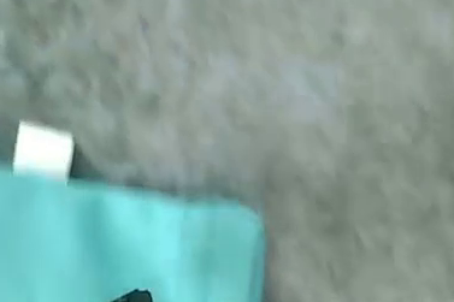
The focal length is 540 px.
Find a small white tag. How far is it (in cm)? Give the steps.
Pixel: (42, 151)
Edge pixels: (14, 146), (72, 156)
Size in pixels = √((72 − 14)² + (156 − 146)²) = 59 px
Real size ≈ 1.5 cm
Depth = focal length × real size ÷ size in pixels = 540 × 1.5 ÷ 59 = 13.7 cm
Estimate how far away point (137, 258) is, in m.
0.143
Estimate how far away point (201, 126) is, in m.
0.135
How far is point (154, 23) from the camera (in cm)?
12.5
